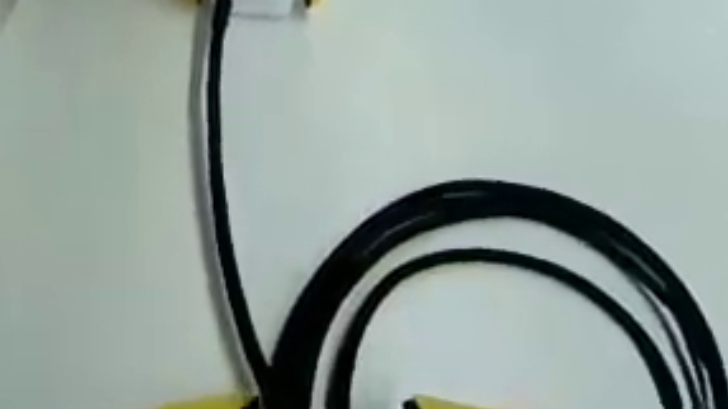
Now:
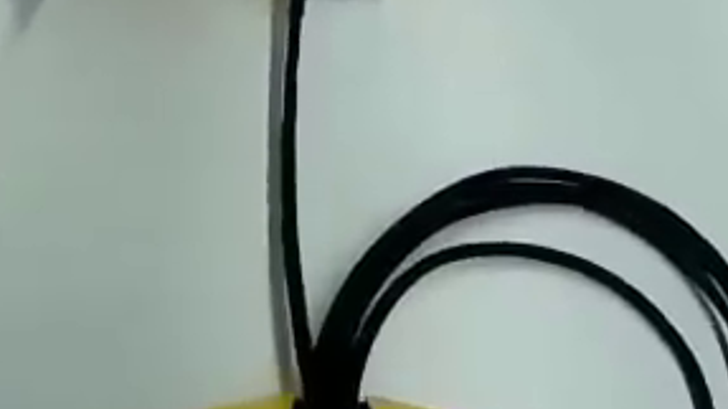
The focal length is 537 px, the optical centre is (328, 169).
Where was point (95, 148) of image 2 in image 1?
[90, 121]
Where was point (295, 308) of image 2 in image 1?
moved
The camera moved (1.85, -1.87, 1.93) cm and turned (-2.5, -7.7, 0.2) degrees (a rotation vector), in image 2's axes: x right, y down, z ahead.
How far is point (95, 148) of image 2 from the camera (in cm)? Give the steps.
Match in image 1: (90, 121)
Lens distortion: too large to triangulate
Depth by eye ≈ 17.5 cm
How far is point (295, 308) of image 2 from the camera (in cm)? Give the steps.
Match in image 1: it moved, so can't triangulate
Depth by eye ≈ 14.0 cm
